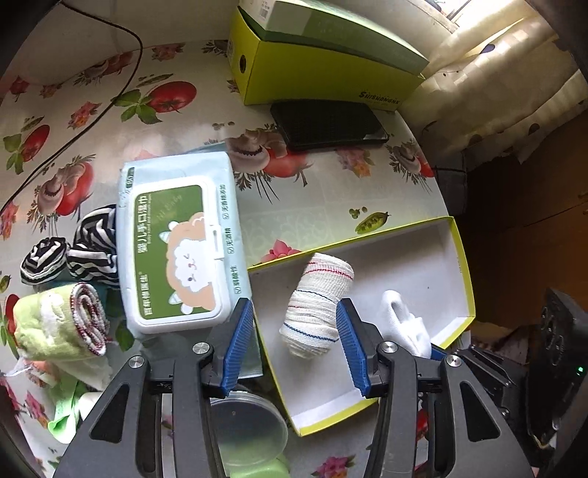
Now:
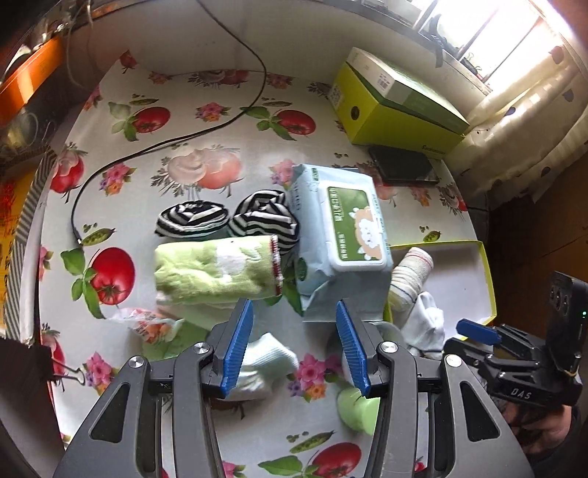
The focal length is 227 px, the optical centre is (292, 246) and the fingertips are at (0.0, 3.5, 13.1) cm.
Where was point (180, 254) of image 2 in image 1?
[24, 312]
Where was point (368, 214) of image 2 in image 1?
[198, 228]
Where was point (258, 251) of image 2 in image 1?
[62, 309]
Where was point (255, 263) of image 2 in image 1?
[63, 324]
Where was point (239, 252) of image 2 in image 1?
[51, 310]
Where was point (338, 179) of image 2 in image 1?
[161, 175]
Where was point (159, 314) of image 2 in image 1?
[36, 366]
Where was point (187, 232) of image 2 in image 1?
[37, 279]
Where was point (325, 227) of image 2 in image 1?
[126, 266]
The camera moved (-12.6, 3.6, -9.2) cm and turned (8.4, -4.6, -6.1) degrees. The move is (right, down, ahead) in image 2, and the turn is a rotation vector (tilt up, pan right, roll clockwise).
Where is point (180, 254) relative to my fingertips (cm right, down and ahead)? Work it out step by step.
Match in image 1: (24, 312)
Lens distortion: too large to triangulate
Depth ≈ 17.5 cm
Right of the camera ≈ -9.4 cm
Down from the camera ≈ 0.6 cm
From the fingertips = (right, down, depth) - fingertips = (-9.4, 0.6, 17.5) - (0.0, 3.5, 13.1) = (-9.4, -2.9, 4.4) cm
Between the fingers? no
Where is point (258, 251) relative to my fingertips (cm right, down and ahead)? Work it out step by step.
Match in image 1: (62, 309)
Lens distortion: too large to triangulate
Depth ≈ 18.6 cm
Right of the camera = (x - centre x) * depth / focal length = (258 - 292) * 18.6 / 227 = -2.8 cm
Down from the camera = (y - centre y) * depth / focal length = (251 - 246) * 18.6 / 227 = 0.4 cm
From the fingertips = (right, down, depth) - fingertips = (-2.8, 0.4, 18.6) - (0.0, 3.5, 13.1) = (-2.8, -3.1, 5.5) cm
Between the fingers? no
